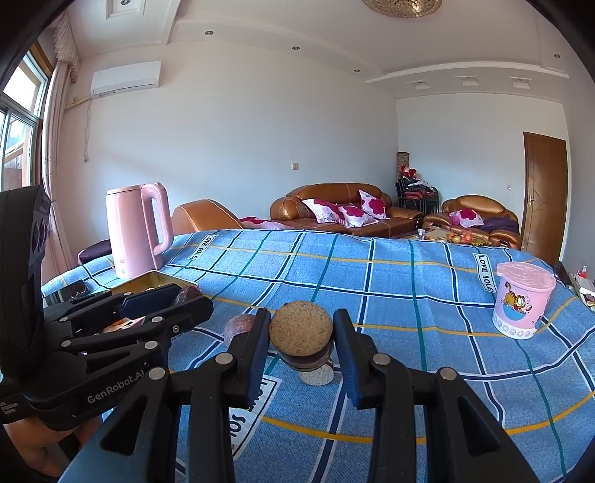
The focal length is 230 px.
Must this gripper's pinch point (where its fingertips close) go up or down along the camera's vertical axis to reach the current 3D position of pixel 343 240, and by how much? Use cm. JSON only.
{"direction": "up", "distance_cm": 6.7}

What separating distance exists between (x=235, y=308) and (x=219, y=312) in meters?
0.024

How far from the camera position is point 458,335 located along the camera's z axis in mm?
226

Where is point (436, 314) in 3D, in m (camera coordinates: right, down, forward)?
(0.189, 0.081, 0.271)

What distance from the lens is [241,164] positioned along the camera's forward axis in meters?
2.392

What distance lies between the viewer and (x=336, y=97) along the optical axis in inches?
112.15

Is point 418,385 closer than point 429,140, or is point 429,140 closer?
point 418,385

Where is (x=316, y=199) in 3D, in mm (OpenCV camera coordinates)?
(183, -651, 2572)

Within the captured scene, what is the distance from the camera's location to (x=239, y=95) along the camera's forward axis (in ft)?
6.933

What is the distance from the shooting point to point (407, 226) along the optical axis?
285.5 cm

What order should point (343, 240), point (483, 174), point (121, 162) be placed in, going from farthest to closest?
point (483, 174) > point (121, 162) > point (343, 240)

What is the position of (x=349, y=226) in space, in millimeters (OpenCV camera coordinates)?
(537, -327, 2456)

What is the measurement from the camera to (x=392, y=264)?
1.253 feet

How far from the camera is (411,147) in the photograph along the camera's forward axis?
12.100ft

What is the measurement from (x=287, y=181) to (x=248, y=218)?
978 millimetres

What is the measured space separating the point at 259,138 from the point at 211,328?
2.629m

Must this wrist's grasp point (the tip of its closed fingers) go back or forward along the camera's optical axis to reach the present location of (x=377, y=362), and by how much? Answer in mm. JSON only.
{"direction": "back", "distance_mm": 58}

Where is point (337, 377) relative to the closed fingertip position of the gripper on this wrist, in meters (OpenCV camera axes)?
(0.034, 0.082, 0.068)

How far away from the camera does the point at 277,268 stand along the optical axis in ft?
1.382

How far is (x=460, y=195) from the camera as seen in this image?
10.267 feet

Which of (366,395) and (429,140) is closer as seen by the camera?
(366,395)

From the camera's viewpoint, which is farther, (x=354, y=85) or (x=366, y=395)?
(x=354, y=85)

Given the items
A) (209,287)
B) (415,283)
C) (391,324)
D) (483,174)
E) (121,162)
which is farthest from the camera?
(483,174)

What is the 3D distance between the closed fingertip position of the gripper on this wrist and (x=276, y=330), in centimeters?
2.3

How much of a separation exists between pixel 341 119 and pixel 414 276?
134.61 inches

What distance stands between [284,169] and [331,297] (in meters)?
2.642

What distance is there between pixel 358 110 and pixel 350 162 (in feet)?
3.224
